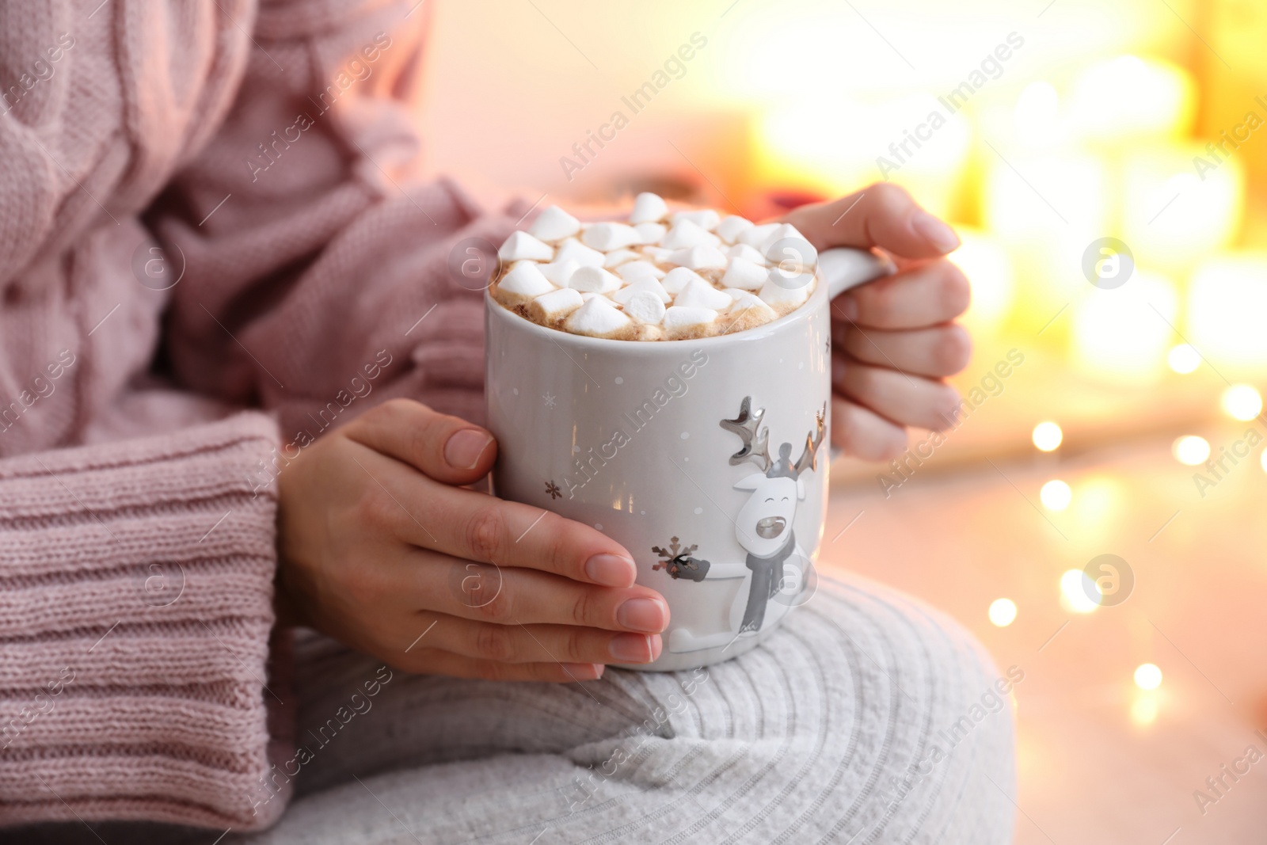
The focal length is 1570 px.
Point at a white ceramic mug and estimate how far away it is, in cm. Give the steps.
Location: (683, 455)
Edge pixels: (485, 322), (820, 538)
Apparent size = √((820 - 485)² + (538 - 322)²) = 399 px
Real size ≈ 10.3 cm
Distance = focal length × real size / apparent size = 1570 × 10.3 / 399 = 40.5 cm
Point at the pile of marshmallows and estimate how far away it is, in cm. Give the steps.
Location: (656, 272)
Edge pixels: (500, 275), (812, 272)
Apparent size = √((812 - 500)² + (275 - 272)²) = 312 px
Real size ≈ 8.1 cm
Distance = focal length × real size / apparent size = 1570 × 8.1 / 312 = 40.8 cm
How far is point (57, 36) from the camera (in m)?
0.496
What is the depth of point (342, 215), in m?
0.582
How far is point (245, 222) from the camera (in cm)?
59.9
